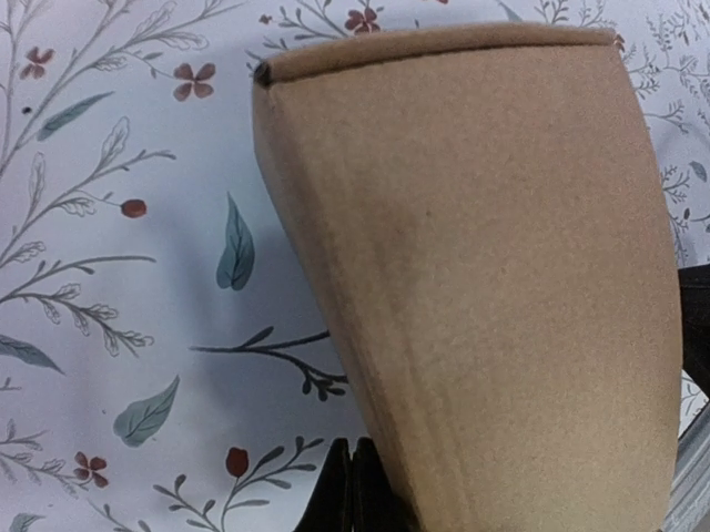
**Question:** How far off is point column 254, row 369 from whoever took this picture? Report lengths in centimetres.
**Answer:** 10.6

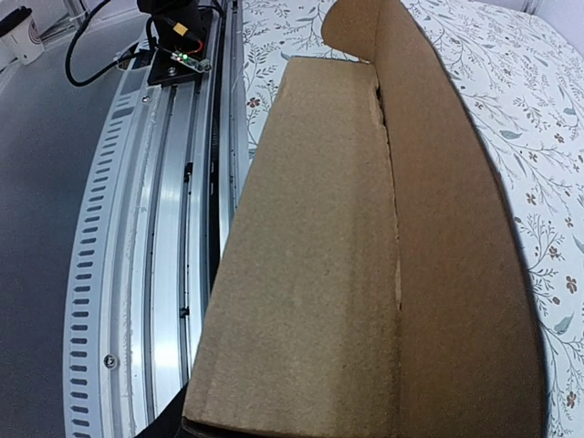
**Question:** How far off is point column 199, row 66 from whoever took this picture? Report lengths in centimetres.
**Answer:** 32.3

